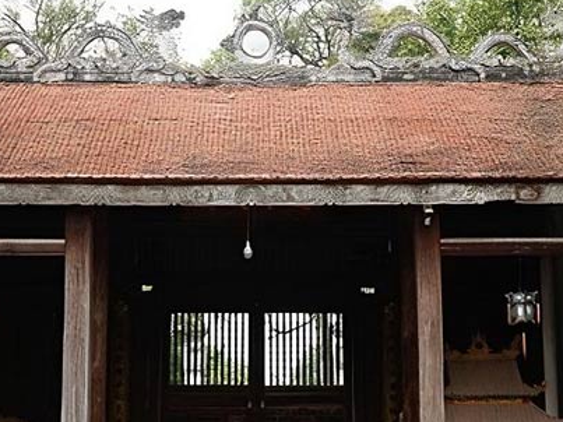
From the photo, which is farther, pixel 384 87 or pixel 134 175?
pixel 384 87

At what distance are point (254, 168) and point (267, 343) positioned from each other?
152 inches

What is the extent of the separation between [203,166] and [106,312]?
2340 millimetres

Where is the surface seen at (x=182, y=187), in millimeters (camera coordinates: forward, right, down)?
(10423, -927, -214)

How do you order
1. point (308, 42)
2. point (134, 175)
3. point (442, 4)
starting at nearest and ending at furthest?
point (134, 175), point (442, 4), point (308, 42)

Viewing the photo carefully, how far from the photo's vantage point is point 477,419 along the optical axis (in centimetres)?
1197

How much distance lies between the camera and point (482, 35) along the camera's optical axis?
70.1 ft

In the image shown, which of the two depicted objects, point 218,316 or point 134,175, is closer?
point 134,175

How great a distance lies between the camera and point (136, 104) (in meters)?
12.6

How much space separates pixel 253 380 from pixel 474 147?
4.47 meters

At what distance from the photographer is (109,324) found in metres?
13.5

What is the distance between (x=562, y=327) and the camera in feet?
41.5

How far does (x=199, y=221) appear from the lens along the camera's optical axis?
12.9 metres

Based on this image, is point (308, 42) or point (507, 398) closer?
point (507, 398)

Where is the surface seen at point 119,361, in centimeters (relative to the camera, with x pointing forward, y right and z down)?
(1360, -199, 184)

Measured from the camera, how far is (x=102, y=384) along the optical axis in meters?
11.3

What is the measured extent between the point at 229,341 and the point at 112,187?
13.5 feet

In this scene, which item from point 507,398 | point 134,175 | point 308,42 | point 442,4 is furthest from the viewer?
point 308,42

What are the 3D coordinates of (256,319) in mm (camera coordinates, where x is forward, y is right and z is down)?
(13849, -313, 1350)

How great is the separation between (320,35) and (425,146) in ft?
64.5

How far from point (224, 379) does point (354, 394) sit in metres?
1.63

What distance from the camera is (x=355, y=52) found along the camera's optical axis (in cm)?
1518

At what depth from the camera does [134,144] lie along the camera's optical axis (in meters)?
11.3
